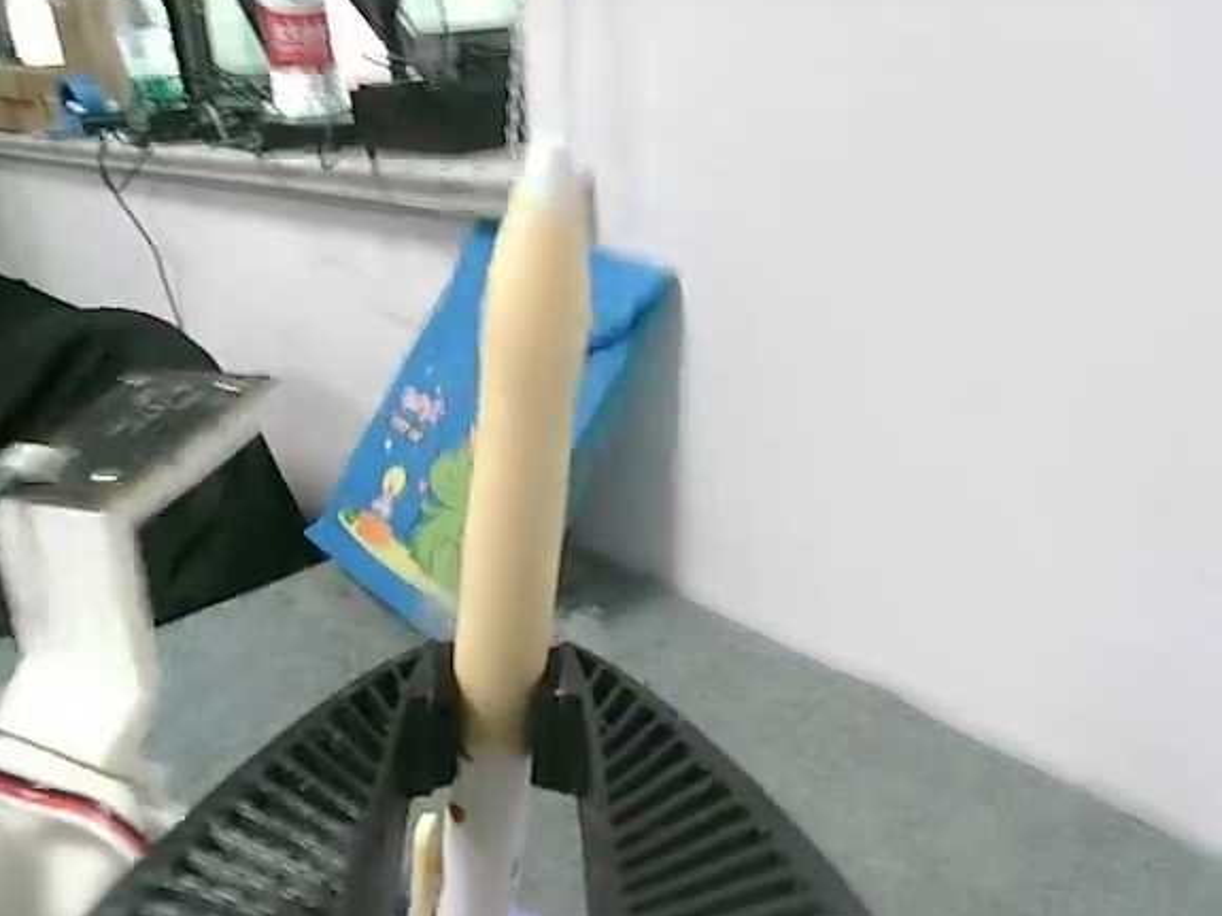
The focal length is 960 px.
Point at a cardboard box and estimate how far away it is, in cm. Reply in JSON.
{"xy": [20, 94], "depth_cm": 126.1}
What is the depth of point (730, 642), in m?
0.592
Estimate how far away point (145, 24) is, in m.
1.127
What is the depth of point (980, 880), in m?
0.427
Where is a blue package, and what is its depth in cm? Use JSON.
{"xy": [394, 519], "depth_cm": 64.1}
